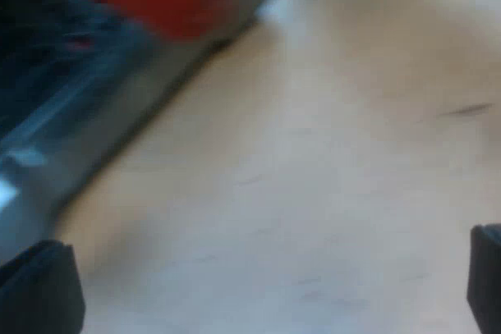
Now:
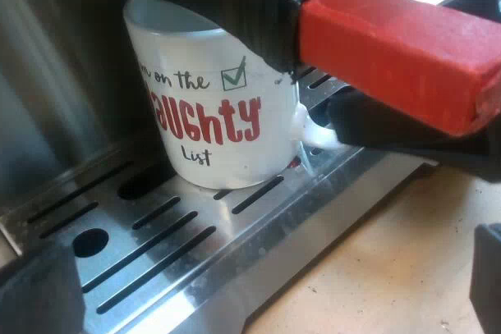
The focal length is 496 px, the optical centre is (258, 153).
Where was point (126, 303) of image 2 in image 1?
out of view
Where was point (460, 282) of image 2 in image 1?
[271, 147]
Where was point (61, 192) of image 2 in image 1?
out of view
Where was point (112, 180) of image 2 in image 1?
out of view
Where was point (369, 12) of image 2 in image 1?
out of view
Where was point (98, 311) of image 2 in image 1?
out of view
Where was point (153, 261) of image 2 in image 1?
out of view
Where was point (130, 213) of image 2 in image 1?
out of view
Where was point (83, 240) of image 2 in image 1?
out of view
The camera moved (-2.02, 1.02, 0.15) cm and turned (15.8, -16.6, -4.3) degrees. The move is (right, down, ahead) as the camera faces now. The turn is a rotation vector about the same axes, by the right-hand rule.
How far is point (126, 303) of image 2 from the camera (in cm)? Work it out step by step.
Same point in image 1: out of view, so can't triangulate
Estimated depth ≈ 22.0 cm
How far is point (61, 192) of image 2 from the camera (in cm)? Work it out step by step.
Same point in image 1: out of view, so can't triangulate
Estimated depth ≈ 27.9 cm
